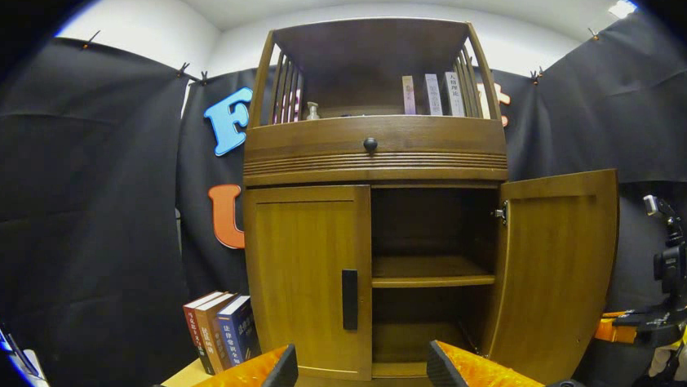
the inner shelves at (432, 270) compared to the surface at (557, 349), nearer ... The surface at (557, 349)
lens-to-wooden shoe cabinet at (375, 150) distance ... 0.49m
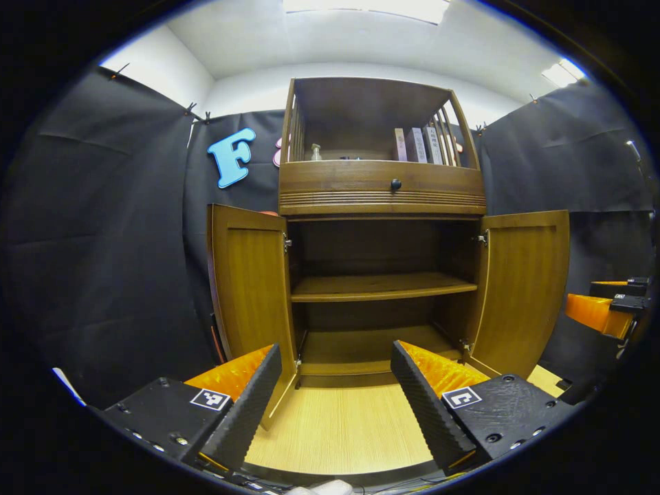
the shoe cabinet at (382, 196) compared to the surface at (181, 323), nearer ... The shoe cabinet at (382, 196)
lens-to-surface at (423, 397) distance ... 0.08m
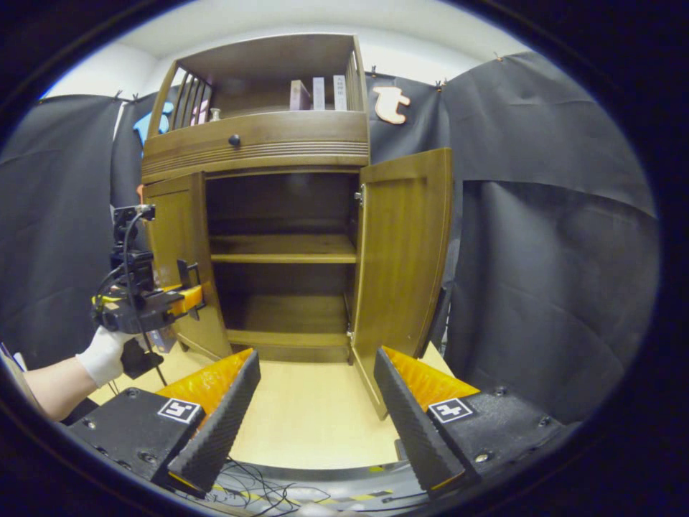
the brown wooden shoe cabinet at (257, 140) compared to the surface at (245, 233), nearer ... The brown wooden shoe cabinet at (257, 140)
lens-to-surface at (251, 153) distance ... 0.40m
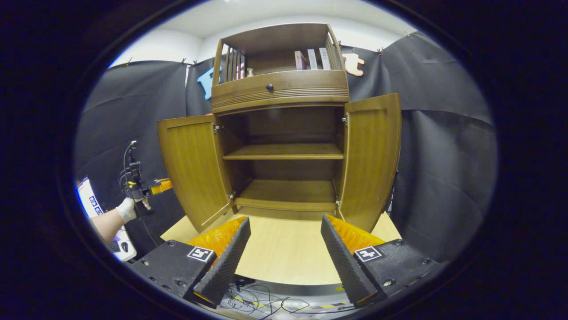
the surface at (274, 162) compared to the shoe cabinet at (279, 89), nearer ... The shoe cabinet at (279, 89)
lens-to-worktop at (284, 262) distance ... 0.40m
